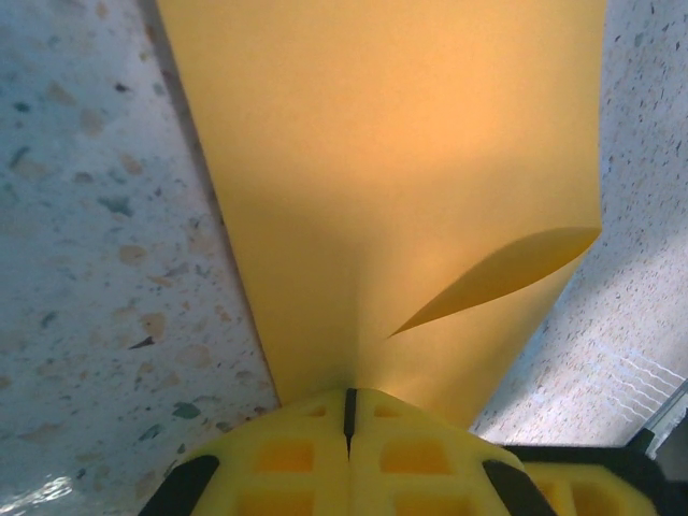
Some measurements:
Checking: how far is the sheet at <398, 161> from my camera right now (centimetres)? Round it.
Answer:
7
Looking at this photo, what's the depth of pixel <426, 159> (centimetres)? Round it.
Answer:
8
How far do you reckon pixel <653, 388> is from pixel <426, 159> (centimetres)? Round it.
Answer:
40
How far is pixel <653, 388> from me, looking through this camera (centimetres)? Round it.
Answer:
36
How far does the camera sit from pixel <59, 238> (centimetres)? Round it.
Answer:
5
Camera distance of pixel <555, 253> (centimetres)? Round it.
Answer:
13
